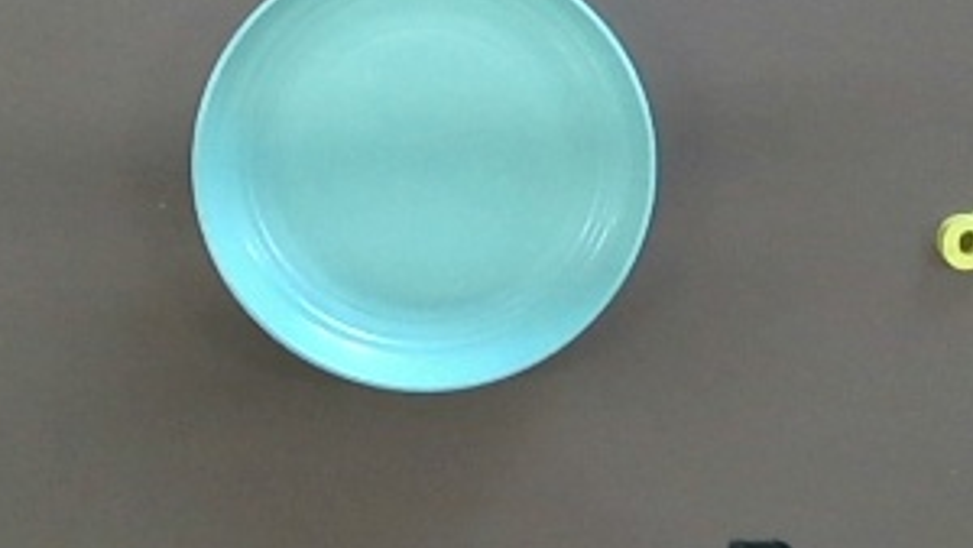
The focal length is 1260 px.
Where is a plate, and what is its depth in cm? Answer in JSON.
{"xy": [423, 154], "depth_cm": 55.5}
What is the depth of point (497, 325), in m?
0.561
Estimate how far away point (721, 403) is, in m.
0.582
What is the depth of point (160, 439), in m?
0.580
